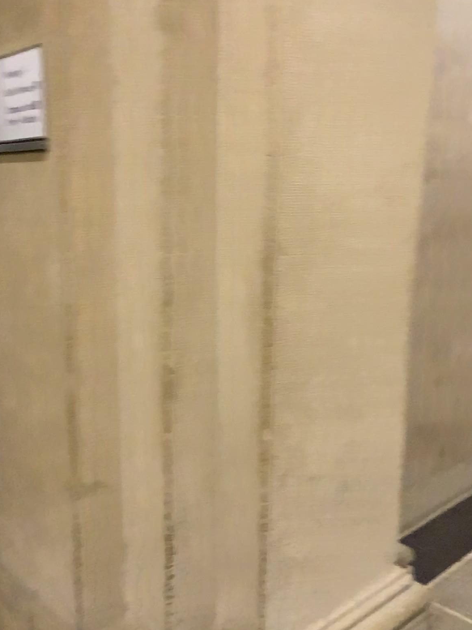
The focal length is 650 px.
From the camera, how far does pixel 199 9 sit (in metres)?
1.52

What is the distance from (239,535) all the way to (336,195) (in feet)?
3.07

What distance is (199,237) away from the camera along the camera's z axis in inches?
63.9

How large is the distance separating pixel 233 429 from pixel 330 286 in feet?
1.50

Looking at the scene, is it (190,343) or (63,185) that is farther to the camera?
(190,343)

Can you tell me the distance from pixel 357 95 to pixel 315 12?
0.25 m

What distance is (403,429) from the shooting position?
223 centimetres

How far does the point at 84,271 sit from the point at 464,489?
7.97 feet

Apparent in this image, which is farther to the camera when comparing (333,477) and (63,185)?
(333,477)

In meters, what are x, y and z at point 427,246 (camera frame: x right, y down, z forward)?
(0.81, -0.29, 2.77)

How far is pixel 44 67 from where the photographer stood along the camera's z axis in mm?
1508

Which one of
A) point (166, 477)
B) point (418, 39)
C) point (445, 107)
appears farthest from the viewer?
point (445, 107)

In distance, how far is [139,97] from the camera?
59.8 inches

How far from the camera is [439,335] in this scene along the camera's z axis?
290 centimetres

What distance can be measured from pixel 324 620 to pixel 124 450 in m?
0.80

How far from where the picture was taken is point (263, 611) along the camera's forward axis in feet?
5.68

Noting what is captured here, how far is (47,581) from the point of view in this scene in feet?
6.04

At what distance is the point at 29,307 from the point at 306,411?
2.59 ft

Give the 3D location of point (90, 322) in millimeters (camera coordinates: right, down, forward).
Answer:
(-375, 20, 1658)

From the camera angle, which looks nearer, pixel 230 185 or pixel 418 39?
pixel 230 185

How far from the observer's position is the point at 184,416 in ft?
5.52

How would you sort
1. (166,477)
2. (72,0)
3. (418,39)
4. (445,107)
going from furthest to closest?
(445,107) > (418,39) > (166,477) > (72,0)

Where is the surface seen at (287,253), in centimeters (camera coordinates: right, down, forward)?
(13, -15, 158)
